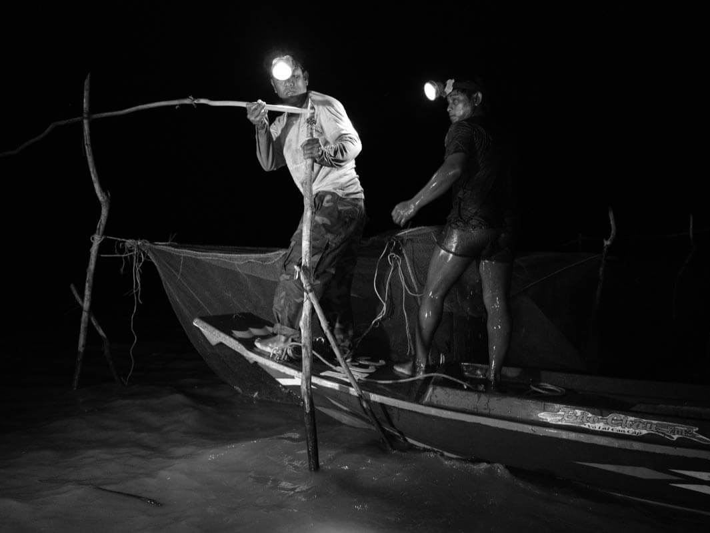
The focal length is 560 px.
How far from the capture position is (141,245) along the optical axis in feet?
16.7

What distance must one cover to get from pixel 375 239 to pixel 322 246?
86 cm

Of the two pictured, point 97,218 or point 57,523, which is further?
point 97,218

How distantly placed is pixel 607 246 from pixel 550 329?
1099mm

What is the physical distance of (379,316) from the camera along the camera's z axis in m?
4.89

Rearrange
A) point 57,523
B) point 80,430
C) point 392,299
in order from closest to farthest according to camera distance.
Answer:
point 57,523 → point 80,430 → point 392,299

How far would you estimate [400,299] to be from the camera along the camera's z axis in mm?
5182

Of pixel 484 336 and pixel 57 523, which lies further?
pixel 484 336

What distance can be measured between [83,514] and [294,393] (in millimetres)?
2138

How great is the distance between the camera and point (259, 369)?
5.03 metres

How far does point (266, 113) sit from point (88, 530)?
9.34 ft

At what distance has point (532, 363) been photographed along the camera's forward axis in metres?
5.18

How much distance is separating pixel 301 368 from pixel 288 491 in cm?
90

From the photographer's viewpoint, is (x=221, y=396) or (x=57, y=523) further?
(x=221, y=396)

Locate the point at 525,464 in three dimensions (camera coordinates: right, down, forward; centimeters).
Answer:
(106, 123, 351)

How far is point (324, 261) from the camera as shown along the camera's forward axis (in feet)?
14.3

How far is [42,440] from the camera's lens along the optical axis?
4.19m

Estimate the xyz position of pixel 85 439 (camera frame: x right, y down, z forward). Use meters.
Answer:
(-2.03, 1.30, 4.24)

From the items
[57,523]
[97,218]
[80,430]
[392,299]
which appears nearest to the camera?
[57,523]

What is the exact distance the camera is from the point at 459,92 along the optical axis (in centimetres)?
403

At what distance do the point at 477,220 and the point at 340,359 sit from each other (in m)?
1.35

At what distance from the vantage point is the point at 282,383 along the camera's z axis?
14.0 ft

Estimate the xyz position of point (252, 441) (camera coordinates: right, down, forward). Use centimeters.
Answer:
(-78, 132, 427)
